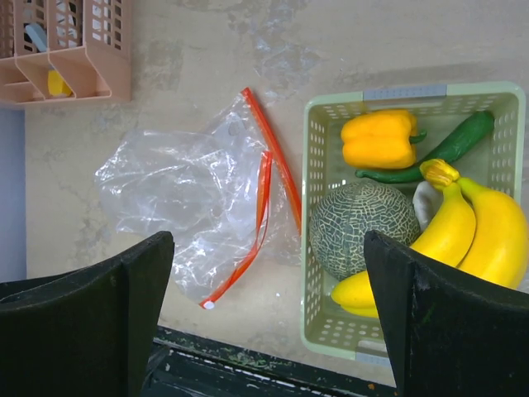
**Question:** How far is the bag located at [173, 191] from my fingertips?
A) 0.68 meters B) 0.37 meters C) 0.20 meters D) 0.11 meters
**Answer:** B)

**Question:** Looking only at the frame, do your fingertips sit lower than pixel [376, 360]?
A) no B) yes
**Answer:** A)

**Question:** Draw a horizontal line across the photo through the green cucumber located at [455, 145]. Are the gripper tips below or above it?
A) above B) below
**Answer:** B)

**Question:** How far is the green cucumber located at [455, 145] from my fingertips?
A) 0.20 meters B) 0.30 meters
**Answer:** B)

